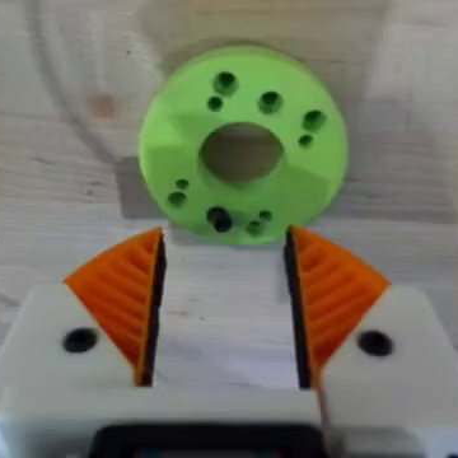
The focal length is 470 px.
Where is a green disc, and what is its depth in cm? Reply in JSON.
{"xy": [241, 84], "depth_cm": 18.1}
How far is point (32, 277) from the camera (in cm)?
27.2
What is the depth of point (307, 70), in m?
0.18
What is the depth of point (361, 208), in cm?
23.2
